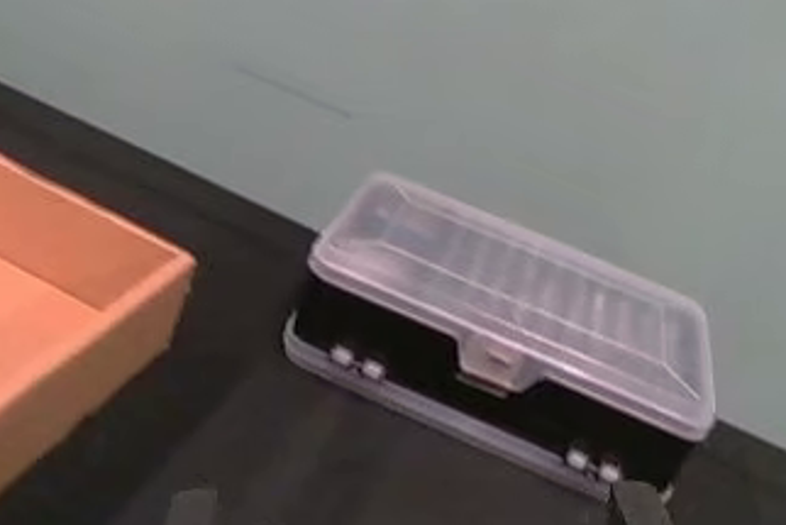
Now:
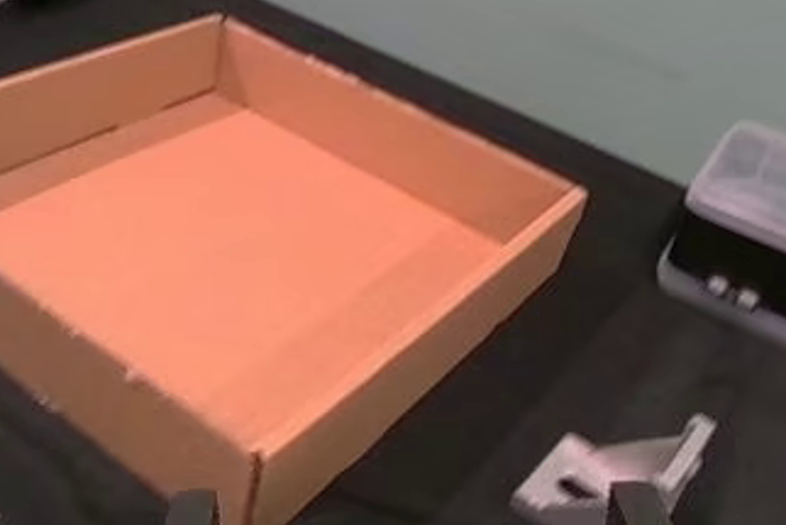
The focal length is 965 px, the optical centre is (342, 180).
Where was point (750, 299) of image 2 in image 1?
[375, 370]
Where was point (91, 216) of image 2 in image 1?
out of view
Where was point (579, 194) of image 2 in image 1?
[184, 260]
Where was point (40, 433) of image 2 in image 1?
out of view
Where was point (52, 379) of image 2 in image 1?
out of view
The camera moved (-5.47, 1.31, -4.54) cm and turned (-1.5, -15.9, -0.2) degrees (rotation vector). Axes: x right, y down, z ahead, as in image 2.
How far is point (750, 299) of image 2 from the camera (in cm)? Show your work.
In image 1: (375, 370)
Lens distortion: small
Without the rotation = (375, 370) rotated by (1.5, 15.9, 0.2) degrees = (651, 353)
Shift in x = 651 - 750 = -99 px
Pixels from centre = 651 - 342 = 309 px
Depth = (focal length * move right - pixels from centre * move ahead) / shift = (965 * (-5.47) - 309 * (-4.54)) / (-99) = (-5278.55 - (-1402.86)) / (-99) = -3875.69 / (-99) = 39.1 cm
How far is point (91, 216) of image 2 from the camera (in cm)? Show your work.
In image 1: out of view, so can't triangulate
Depth by eye: about 38.1 cm
